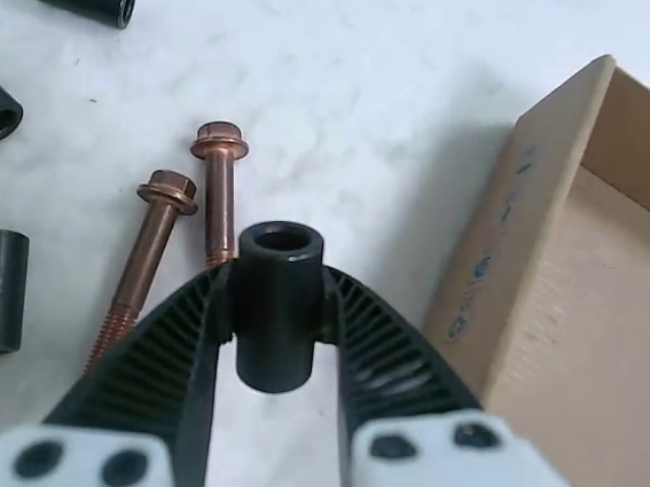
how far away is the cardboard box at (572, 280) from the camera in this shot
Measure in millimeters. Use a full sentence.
Looking through the camera, the cardboard box at (572, 280) is about 221mm away.

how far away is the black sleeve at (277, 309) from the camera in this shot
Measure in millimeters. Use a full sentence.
Looking through the camera, the black sleeve at (277, 309) is about 120mm away.

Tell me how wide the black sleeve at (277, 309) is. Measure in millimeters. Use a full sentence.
Edge to edge, the black sleeve at (277, 309) spans 23mm.

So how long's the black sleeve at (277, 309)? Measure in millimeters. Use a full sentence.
The estimate for the length of the black sleeve at (277, 309) is 42mm.

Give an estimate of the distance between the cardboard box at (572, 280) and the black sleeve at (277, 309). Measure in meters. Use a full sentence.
The direct distance between the cardboard box at (572, 280) and the black sleeve at (277, 309) works out to 0.156m.

